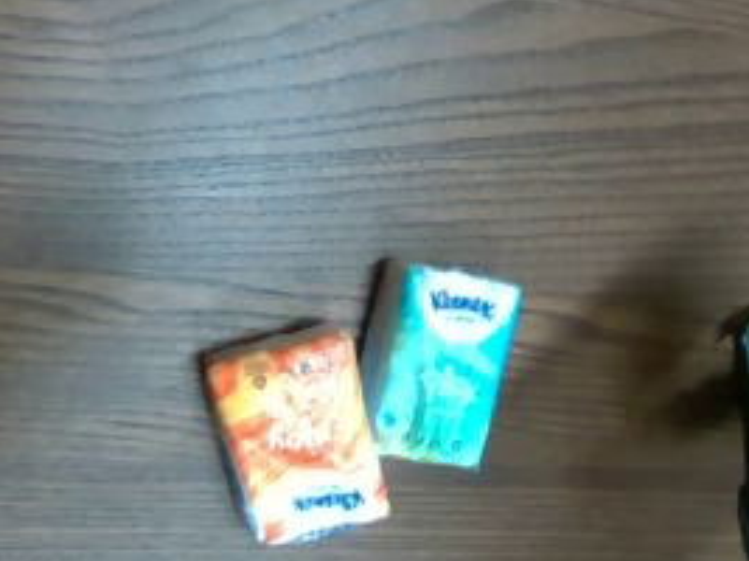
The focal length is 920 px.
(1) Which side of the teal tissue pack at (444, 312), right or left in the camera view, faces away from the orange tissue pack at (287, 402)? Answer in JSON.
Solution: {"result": "right"}
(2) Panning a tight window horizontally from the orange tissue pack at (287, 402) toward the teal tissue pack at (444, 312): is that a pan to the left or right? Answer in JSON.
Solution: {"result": "right"}
